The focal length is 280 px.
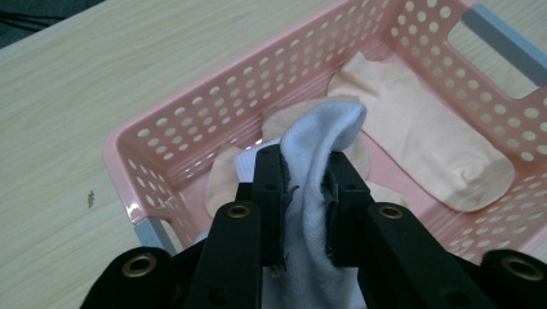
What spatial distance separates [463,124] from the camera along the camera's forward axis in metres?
0.269

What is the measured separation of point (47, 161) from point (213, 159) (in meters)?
0.166

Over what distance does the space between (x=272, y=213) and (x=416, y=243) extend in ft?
0.123

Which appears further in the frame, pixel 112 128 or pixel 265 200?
pixel 112 128

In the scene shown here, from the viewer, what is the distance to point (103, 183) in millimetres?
264

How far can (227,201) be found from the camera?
0.247 meters

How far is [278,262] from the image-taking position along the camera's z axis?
0.271 ft

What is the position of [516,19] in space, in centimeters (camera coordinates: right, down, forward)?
(27.9, -15.5, 32.0)

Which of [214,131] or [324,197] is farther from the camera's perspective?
[214,131]

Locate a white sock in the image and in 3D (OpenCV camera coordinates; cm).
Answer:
(316, 155), at (1.5, 0.0, 9.6)

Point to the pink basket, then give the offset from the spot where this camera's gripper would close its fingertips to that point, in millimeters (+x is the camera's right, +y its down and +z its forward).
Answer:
(194, 110), offset (-71, -42, 103)

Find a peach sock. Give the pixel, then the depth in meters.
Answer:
(418,135), 0.267 meters

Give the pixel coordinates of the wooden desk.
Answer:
[78,97]

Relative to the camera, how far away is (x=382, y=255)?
0.063m

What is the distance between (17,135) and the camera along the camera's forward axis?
0.282 metres

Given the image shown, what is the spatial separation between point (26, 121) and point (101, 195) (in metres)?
0.122

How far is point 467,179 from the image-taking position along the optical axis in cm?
25.0

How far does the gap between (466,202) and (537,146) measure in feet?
0.235

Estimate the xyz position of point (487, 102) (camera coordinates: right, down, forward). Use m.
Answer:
(0.189, -0.047, 0.246)

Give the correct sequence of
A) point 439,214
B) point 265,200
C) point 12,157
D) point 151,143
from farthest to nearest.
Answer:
point 12,157, point 439,214, point 151,143, point 265,200

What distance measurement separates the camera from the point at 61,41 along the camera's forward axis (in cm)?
31.9
